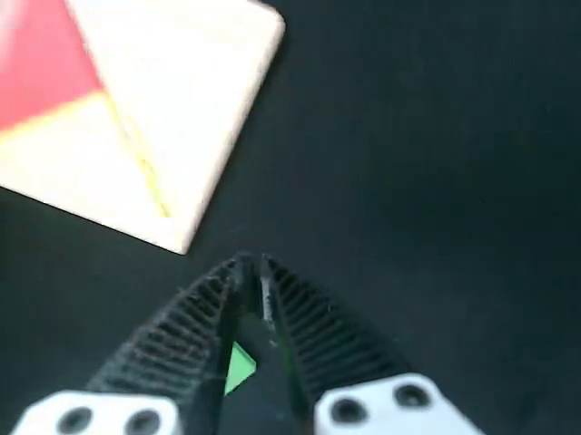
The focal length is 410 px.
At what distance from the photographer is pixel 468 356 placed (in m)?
0.229

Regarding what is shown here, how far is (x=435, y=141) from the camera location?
20.9cm

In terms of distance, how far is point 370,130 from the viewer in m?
0.207

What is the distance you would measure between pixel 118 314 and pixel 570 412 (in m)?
0.263

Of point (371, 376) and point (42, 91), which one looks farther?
point (42, 91)

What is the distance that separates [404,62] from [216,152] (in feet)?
0.335

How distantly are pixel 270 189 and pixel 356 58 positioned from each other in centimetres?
7.7

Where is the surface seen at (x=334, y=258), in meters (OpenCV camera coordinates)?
(0.026, 0.025, 0.217)

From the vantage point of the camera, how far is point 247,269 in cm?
12.4

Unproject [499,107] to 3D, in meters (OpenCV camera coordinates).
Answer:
(0.107, -0.052, 0.207)

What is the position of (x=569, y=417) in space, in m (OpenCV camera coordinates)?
(0.166, 0.121, 0.238)

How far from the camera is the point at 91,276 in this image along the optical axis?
0.215 metres

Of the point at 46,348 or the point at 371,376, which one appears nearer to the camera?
the point at 371,376

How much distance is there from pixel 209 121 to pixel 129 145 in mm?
41

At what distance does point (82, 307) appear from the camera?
8.57 inches

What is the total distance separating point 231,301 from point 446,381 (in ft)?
0.572

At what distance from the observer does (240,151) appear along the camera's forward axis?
0.677 ft

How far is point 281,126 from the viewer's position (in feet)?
0.673

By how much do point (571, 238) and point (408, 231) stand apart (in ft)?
0.286

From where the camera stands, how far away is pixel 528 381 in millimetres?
233

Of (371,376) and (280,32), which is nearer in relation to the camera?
(371,376)
